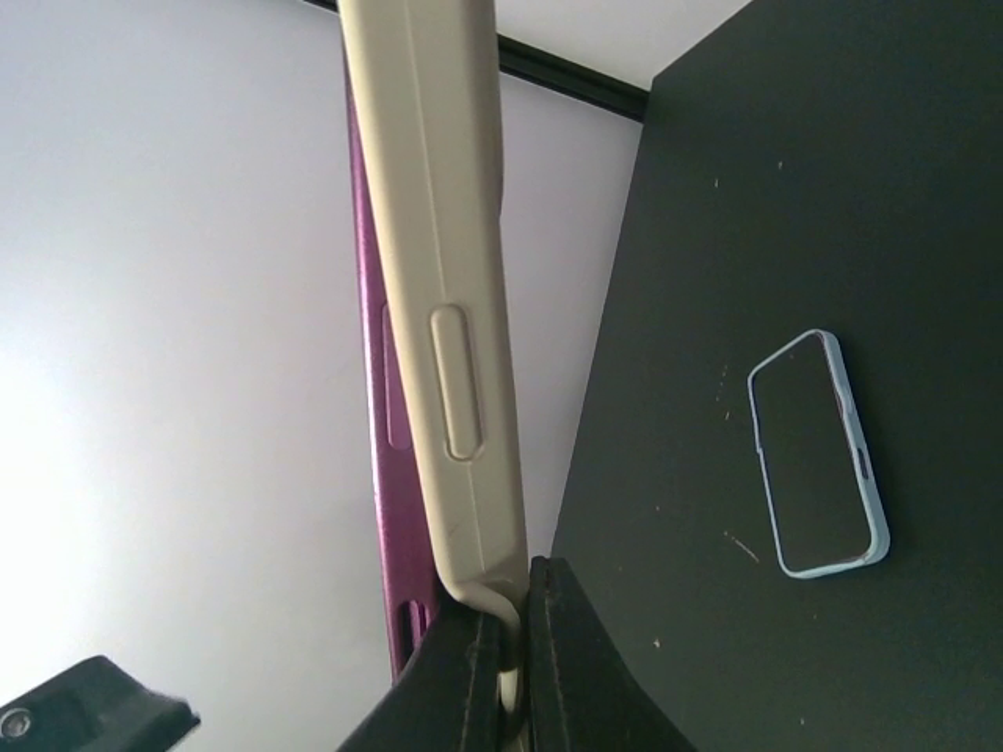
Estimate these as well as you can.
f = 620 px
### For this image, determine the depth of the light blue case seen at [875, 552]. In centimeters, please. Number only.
32.9

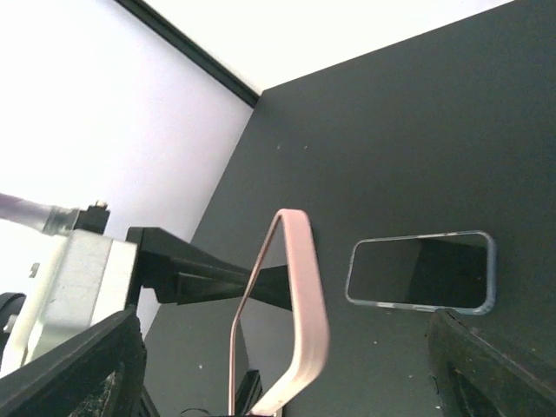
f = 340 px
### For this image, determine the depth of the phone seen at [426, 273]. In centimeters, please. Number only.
32.9

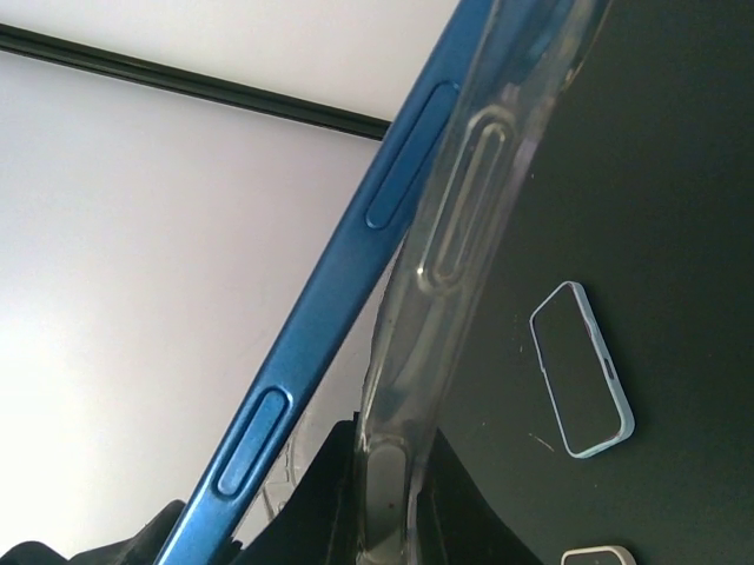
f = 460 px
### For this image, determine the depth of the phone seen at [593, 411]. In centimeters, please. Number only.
38.4

